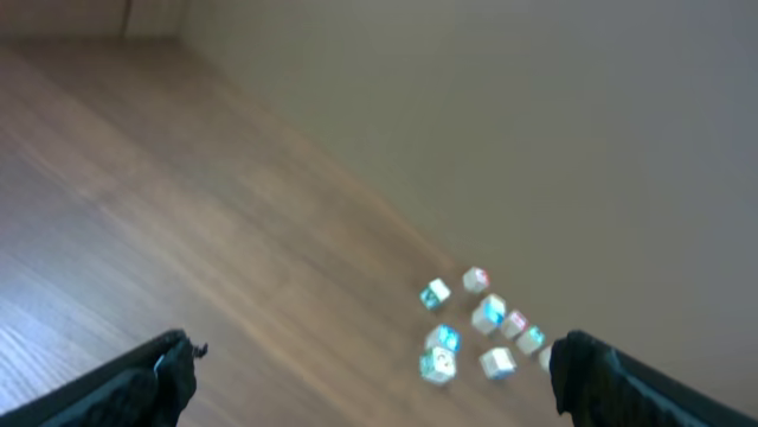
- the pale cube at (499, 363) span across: 4.6 centimeters
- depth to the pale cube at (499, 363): 54.1 centimeters
